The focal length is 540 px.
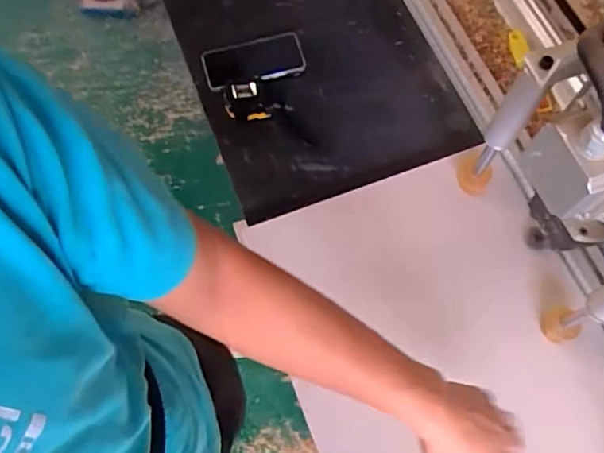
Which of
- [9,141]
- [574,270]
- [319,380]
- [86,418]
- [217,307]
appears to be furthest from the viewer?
[574,270]

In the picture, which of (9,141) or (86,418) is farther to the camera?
(86,418)

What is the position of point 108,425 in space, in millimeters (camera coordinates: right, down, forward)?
(-131, 135, 372)

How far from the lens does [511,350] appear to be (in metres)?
0.734

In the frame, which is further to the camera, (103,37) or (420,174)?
(103,37)

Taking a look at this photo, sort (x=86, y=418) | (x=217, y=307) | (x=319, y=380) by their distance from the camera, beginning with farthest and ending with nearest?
(x=319, y=380), (x=217, y=307), (x=86, y=418)

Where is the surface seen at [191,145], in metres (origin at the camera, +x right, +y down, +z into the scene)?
(-0.341, -0.251, 1.698)

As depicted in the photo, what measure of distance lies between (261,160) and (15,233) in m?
0.536

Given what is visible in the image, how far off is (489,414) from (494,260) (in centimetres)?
28.2

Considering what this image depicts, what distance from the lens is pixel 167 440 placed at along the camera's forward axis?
48.9 cm

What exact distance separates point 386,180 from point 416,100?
15.6cm

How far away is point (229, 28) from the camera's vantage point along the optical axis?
2.819 feet

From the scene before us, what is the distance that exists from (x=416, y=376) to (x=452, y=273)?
1.051 feet

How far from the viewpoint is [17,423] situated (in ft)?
0.881

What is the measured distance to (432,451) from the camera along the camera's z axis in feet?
1.572

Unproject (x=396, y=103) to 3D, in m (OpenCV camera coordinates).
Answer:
(0.145, -0.188, 0.827)

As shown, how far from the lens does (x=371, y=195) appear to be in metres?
0.761

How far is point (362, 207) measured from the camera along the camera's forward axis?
765 millimetres

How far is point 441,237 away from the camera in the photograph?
76.2cm

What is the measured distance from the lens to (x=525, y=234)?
0.719 metres

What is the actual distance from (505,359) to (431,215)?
222 millimetres

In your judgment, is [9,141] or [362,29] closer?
[9,141]

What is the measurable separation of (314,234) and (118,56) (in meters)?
1.330
